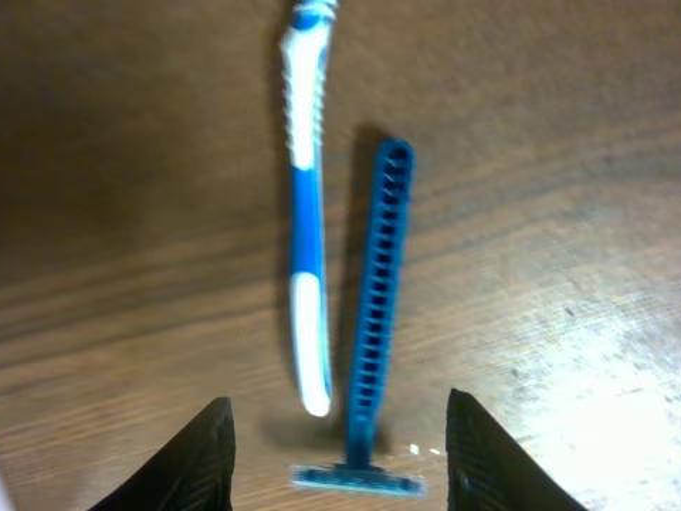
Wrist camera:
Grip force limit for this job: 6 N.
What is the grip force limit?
The grip force limit is 6 N.
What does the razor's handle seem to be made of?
Blue plastic
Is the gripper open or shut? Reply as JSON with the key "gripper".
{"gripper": "open"}
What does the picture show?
A blue-and-white toothbrush and a blue razor lie on a brown wood-look surface, with two dark gripper fingers at the bottom edge.
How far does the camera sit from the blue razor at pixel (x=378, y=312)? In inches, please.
6.0 inches
